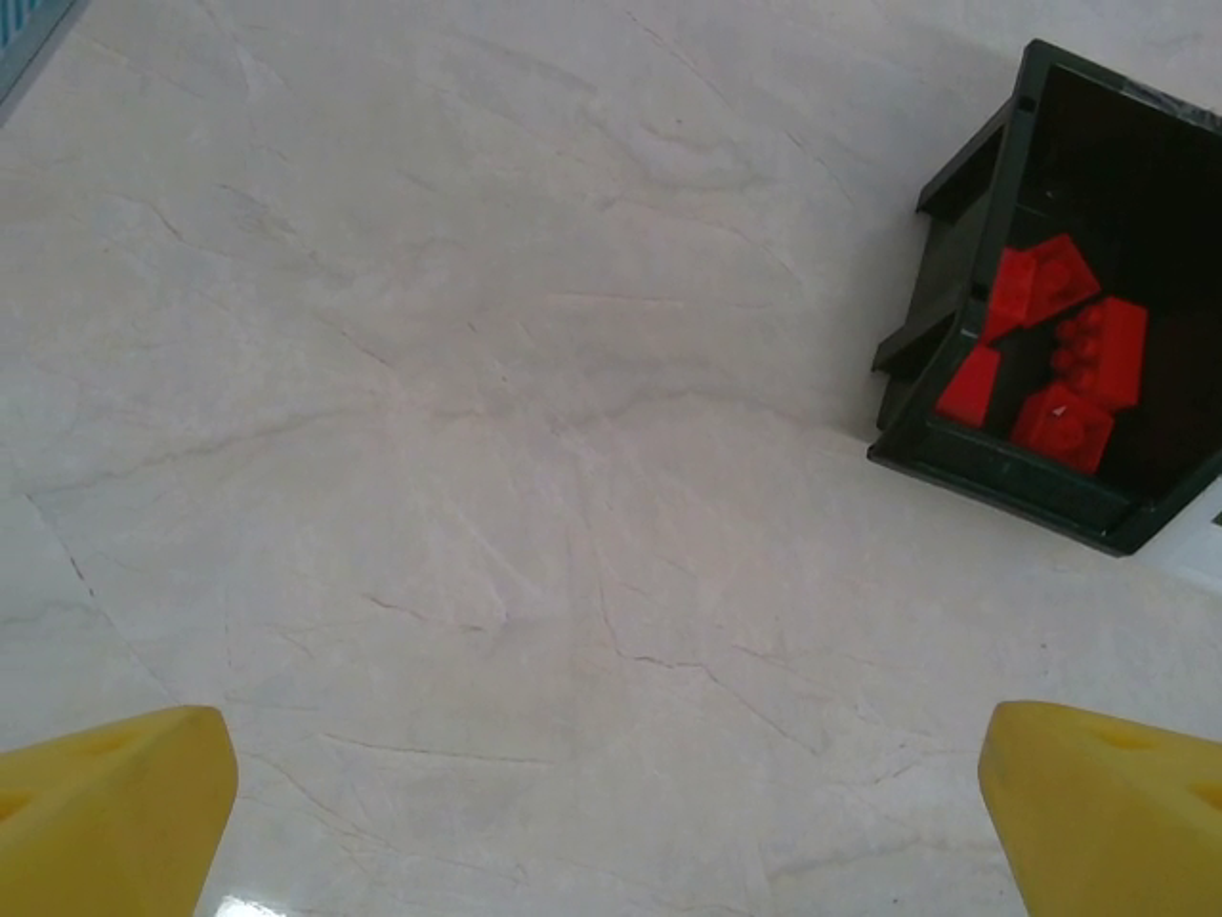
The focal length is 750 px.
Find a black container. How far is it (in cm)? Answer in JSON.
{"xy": [955, 344], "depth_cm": 27.5}
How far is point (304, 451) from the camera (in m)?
0.309
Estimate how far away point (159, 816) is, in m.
0.079
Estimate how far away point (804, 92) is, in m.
0.381
